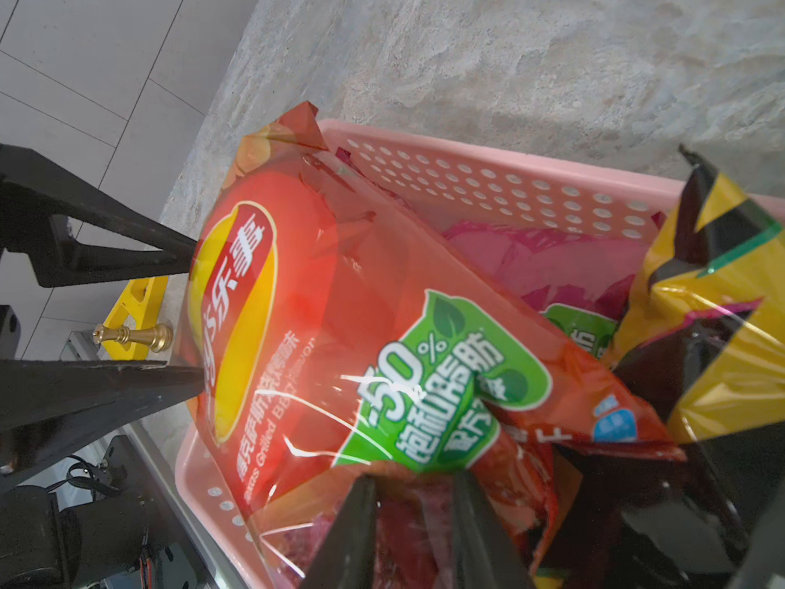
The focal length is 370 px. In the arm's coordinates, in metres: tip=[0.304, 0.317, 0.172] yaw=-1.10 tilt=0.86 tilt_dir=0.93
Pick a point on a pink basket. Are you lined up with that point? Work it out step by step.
Pink basket: at (551, 187)
Going straight down, the gripper lands at: (417, 488)
Gap right in the picture ≈ 0.033 m
Gap up in the picture ≈ 0.110 m
Picture right, in the arm's axes = (cos(yaw), sin(yaw)) = (cos(-1.10), sin(-1.10)) = (0.454, -0.891)
Picture up, in the arm's axes = (-sin(yaw), cos(yaw)) = (0.891, 0.454)
Move = gap right · picture right + gap up · picture up = 0.033 · (0.454, -0.891) + 0.110 · (0.891, 0.454) = (0.113, 0.021) m
Goal = tip + move = (0.304, 0.317) + (0.113, 0.021) = (0.417, 0.338) m
Length of the move = √(0.113² + 0.021²) = 0.115 m
Lined up (within 0.02 m)? 0.115 ≥ 0.02, so no
